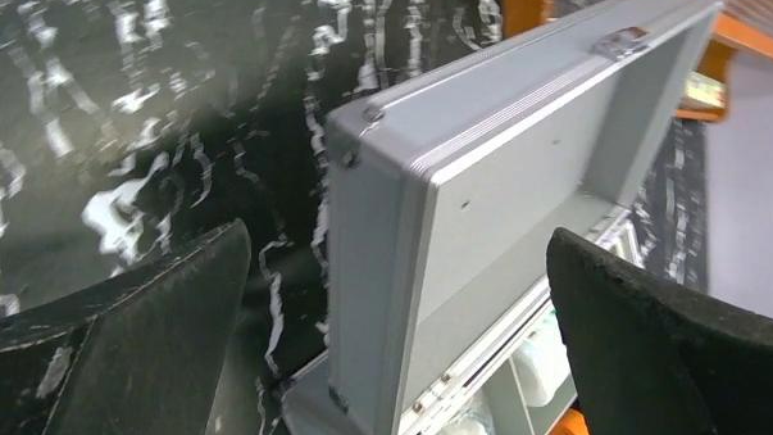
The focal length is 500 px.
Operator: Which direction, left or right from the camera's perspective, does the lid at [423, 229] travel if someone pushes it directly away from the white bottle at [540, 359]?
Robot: left
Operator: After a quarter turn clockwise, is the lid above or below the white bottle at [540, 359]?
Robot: above
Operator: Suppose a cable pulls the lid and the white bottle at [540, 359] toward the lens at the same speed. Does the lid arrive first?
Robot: yes
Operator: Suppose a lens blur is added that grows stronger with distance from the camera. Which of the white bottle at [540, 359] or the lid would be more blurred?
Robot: the white bottle
